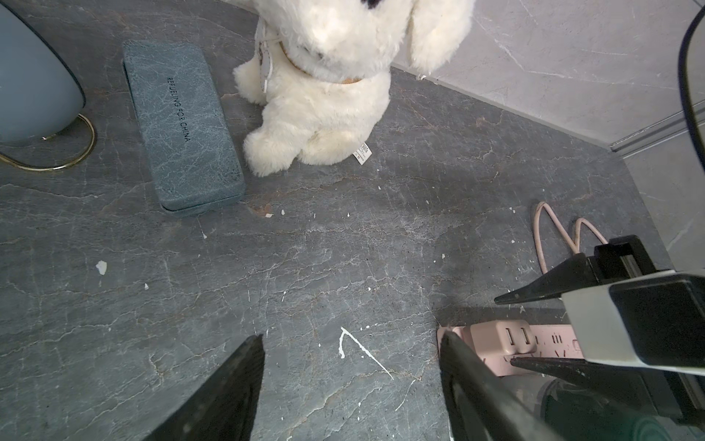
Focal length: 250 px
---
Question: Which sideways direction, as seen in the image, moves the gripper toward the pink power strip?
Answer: right

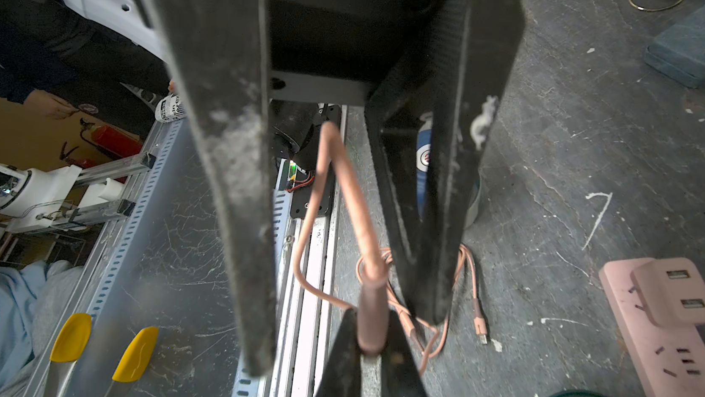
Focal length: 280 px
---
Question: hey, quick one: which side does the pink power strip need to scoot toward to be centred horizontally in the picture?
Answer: left

